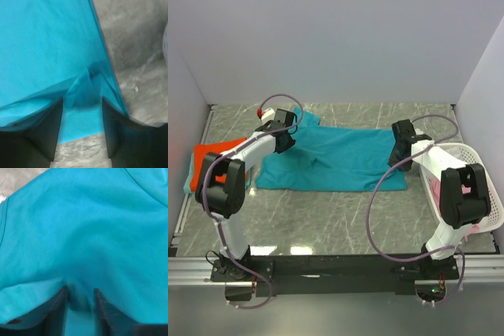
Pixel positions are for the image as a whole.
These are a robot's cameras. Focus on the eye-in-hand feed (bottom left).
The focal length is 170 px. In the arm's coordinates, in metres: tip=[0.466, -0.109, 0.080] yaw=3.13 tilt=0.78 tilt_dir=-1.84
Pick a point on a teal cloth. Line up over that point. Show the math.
Teal cloth: pixel (113, 232)
Spot straight below the gripper: (71, 280)
Error right in the picture ≈ 0.052 m
Error up in the picture ≈ 0.058 m
Picture right, in the arm's axes = (cos(yaw), sin(yaw)) = (cos(3.13), sin(3.13)) = (-1.000, 0.012)
Picture up, in the arm's axes = (-sin(yaw), cos(yaw)) = (-0.012, -1.000)
Move = error right × picture right + error up × picture up = 0.052 × (-1.000, 0.012) + 0.058 × (-0.012, -1.000) = (-0.053, -0.057) m
Target = tip + move = (0.466, -0.109) + (-0.053, -0.057) = (0.413, -0.166) m
Distance to move = √((-0.053)² + (-0.057)²) = 0.078 m
Already lined up (within 0.02 m)? 0.078 ≥ 0.02, so no
